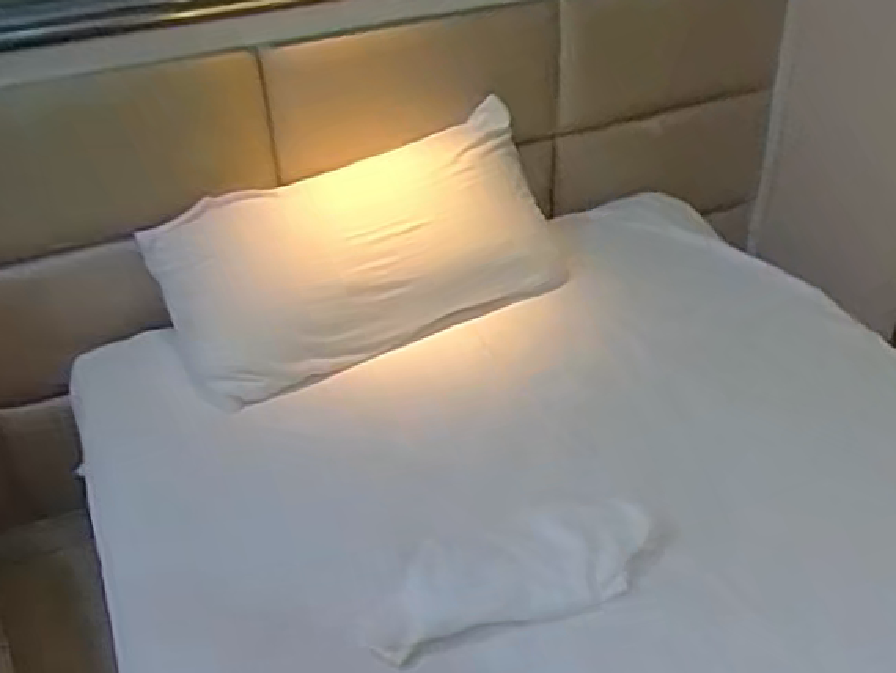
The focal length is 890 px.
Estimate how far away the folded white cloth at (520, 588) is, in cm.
115.0
